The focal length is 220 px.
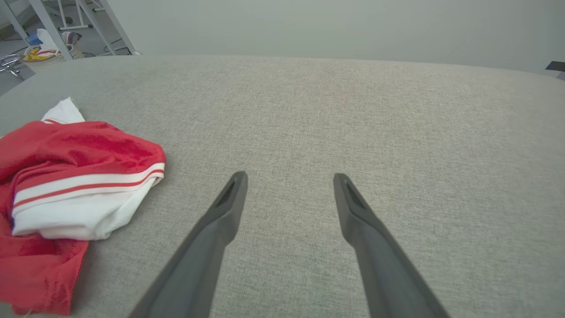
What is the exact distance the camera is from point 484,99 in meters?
0.26

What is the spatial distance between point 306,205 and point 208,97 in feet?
0.66

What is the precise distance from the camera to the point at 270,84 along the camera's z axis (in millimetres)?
306

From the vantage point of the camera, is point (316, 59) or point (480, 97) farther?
point (316, 59)

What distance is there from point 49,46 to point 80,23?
1.16 metres

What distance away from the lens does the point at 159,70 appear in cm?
36.3

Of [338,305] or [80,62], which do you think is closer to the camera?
[338,305]

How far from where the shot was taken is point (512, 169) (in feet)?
0.64

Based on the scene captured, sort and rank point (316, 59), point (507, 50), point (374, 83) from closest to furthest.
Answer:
point (374, 83) < point (316, 59) < point (507, 50)

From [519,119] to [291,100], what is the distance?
264mm

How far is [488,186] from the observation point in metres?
0.18

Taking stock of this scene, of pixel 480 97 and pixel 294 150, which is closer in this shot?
pixel 294 150

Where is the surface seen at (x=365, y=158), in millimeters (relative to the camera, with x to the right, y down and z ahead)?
(81, 1, 210)

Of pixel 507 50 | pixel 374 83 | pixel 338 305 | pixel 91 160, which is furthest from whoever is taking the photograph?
pixel 507 50

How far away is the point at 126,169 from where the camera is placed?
0.20 metres

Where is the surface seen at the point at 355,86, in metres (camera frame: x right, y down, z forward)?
(0.098, -0.095, 0.289)

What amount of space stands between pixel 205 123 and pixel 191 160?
0.06 metres

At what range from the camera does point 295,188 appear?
0.643 ft

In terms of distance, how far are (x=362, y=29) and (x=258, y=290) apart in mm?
550

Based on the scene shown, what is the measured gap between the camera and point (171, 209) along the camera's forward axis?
19.4 cm

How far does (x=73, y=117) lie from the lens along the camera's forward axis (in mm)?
278

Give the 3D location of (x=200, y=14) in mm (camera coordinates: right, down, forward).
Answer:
(-214, -376, 559)

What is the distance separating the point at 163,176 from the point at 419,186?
242mm
